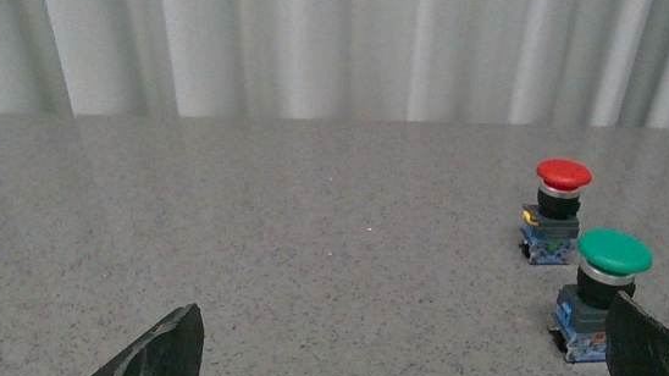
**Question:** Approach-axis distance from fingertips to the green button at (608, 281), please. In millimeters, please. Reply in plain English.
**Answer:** Moving straight along its axis, the tool tip reaches the level of the green button at (608, 281) after 131mm.

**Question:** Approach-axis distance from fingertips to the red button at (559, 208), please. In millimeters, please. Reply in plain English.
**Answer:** Moving straight along its axis, the tool tip reaches the level of the red button at (559, 208) after 234mm.

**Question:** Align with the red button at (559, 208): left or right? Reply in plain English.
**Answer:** In this image, the red button at (559, 208) sits on the gripper's right.

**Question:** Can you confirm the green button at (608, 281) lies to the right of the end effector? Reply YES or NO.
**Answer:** YES

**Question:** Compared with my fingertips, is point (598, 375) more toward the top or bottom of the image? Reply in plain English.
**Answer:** Point (598, 375) is closer to the bottom edge than the fingertips.

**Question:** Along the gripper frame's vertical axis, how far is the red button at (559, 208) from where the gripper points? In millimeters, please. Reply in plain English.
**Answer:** In the tool frame, the vertical correction needed to align with the red button at (559, 208) is 106mm down.

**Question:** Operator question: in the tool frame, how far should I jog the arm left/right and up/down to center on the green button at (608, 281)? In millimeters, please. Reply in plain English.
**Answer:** Aligning the claw with the green button at (608, 281) in the gripper's own frame takes 131mm right and 94mm down.

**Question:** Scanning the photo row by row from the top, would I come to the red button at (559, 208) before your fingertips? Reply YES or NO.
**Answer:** YES.

